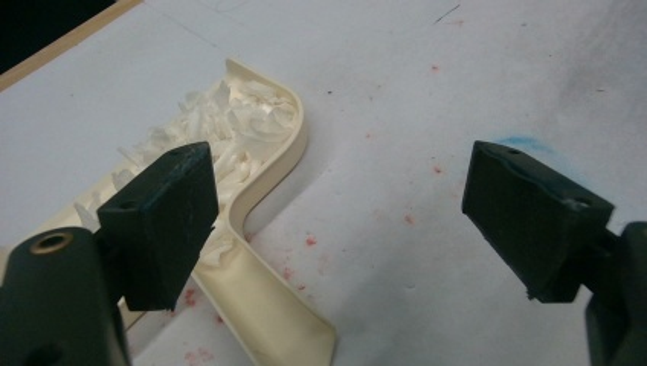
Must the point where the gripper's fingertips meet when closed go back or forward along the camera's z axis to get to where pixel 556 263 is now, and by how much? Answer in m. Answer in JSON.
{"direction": "back", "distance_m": 0.039}

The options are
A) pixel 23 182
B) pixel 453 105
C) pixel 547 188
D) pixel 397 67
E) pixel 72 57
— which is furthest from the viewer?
pixel 72 57

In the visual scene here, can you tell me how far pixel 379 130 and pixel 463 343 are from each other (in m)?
0.107

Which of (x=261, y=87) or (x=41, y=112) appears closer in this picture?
(x=261, y=87)

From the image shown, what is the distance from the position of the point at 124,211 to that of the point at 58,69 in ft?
1.099

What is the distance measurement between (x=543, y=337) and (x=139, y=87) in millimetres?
293

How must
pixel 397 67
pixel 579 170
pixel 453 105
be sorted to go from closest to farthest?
pixel 579 170, pixel 453 105, pixel 397 67

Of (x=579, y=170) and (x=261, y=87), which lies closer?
(x=579, y=170)

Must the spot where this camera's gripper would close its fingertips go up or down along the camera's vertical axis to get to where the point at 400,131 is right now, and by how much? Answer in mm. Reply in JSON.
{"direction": "up", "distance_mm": 23}

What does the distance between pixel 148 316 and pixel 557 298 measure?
158 mm

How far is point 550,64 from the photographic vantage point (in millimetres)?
176

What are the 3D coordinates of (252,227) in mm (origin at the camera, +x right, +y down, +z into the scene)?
(-35, 22, 165)

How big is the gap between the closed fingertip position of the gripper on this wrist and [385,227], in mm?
53

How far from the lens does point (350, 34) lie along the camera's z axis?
23.0 cm

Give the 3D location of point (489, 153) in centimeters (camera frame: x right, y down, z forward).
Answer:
(4.5, -0.8, 9.1)

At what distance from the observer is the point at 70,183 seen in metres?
0.215

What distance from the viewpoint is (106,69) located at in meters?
0.286

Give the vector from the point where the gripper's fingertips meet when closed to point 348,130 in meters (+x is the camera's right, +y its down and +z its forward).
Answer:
(0.009, -0.025, 0.076)

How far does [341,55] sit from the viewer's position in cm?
22.1

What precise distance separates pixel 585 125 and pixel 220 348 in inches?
7.49

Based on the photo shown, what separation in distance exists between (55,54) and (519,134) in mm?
460

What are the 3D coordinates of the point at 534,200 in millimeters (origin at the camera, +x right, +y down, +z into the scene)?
(47, 4, 74)

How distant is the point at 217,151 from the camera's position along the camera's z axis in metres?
0.177

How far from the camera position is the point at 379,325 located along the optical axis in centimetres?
12.8

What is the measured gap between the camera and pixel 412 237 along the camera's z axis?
0.470 feet

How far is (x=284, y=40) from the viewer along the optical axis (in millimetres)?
245

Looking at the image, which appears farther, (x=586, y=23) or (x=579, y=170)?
(x=586, y=23)
